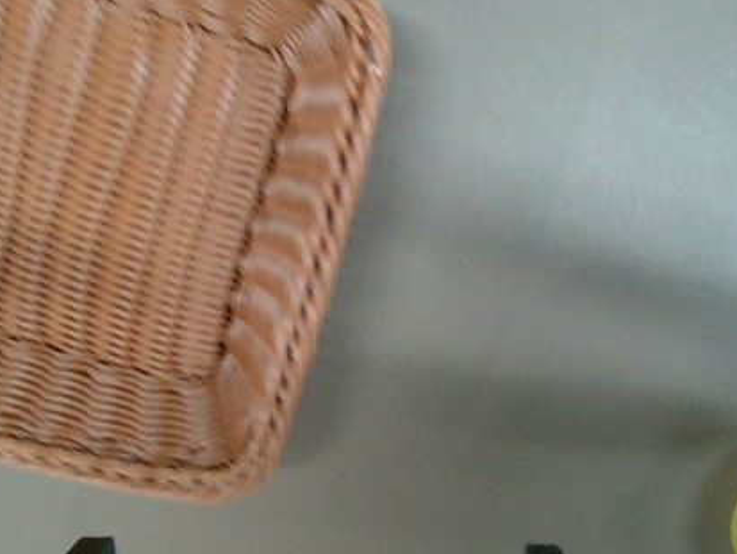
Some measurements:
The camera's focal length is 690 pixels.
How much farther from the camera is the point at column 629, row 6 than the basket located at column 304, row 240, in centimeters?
Approx. 5cm.
